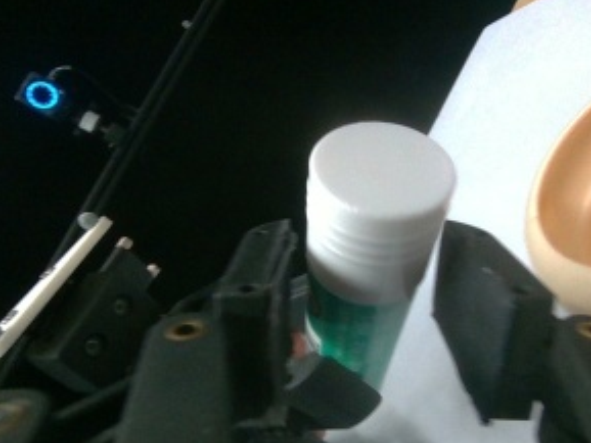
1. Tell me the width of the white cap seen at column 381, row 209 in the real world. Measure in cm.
2.5 cm
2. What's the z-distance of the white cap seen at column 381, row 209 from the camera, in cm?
7.2 cm
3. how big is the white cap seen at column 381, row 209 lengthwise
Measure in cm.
3.5 cm
